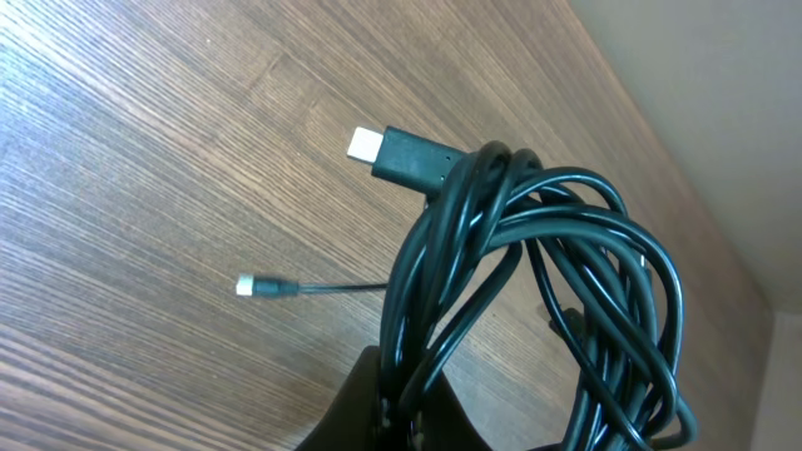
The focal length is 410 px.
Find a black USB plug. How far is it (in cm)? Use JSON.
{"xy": [414, 162], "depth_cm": 9.4}
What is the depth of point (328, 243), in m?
0.295
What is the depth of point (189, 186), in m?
0.248
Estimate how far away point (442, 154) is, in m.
0.095
